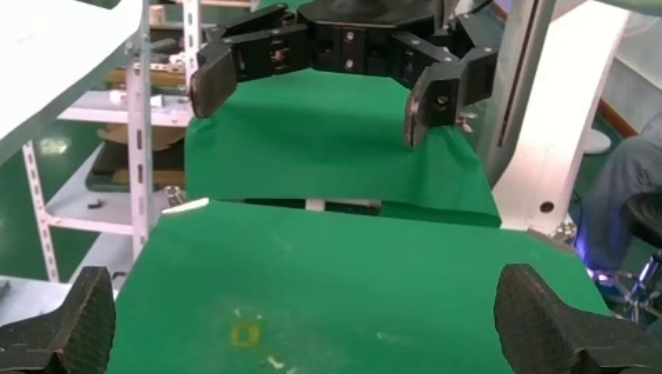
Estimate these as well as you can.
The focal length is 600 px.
deeper of the point at (151, 360) and the point at (173, 75):
the point at (173, 75)
the point at (185, 227) range from camera:
84.0 cm
depth to the point at (611, 229):
211.2 cm
the point at (173, 75)–the point at (151, 360) distance:
102.4 cm
the point at (311, 236) to the point at (185, 227) dist:
17.9 cm
